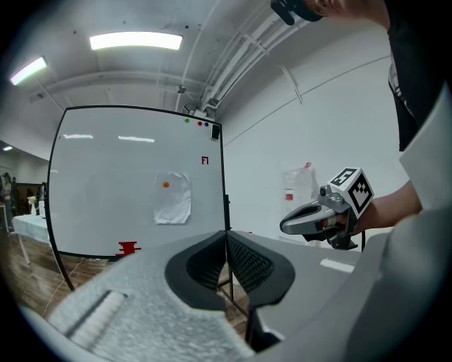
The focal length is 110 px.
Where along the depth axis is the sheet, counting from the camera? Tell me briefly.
It's roughly 22.9 inches from the lens.
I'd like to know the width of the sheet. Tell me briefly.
8.7 inches wide.
